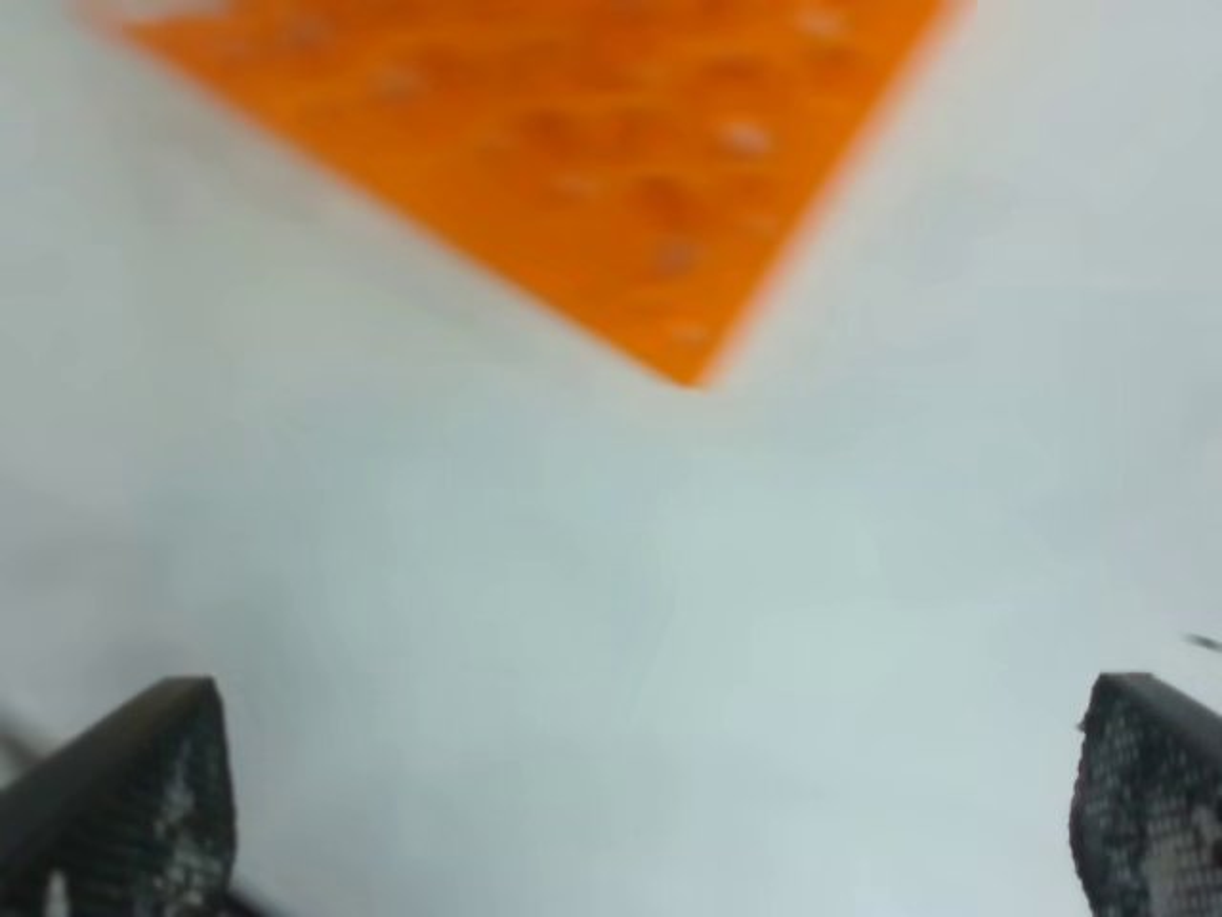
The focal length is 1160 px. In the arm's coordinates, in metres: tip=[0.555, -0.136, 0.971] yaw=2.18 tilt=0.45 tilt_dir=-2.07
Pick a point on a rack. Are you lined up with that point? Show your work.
Rack: pixel (575, 134)
Going straight down, the gripper lands at: (763, 560)
Offset right in the picture ≈ -0.050 m
Offset up in the picture ≈ 0.121 m
Picture right, in the arm's axes = (cos(yaw), sin(yaw)) = (cos(2.18), sin(2.18)) = (-0.572, 0.820)
Picture up, in the arm's axes = (-sin(yaw), cos(yaw)) = (-0.820, -0.572)
Move = offset right * picture right + offset up * picture up = -0.050 * (-0.572, 0.820) + 0.121 * (-0.820, -0.572) = (-0.071, -0.110) m
New position = tip + move = (0.555, -0.136) + (-0.071, -0.110) = (0.484, -0.246) m
Length of the move = sqrt((-0.071)^2 + (-0.110)^2) = 0.131 m
Lined up (within 0.02 m)? 0.131 >= 0.02, so no
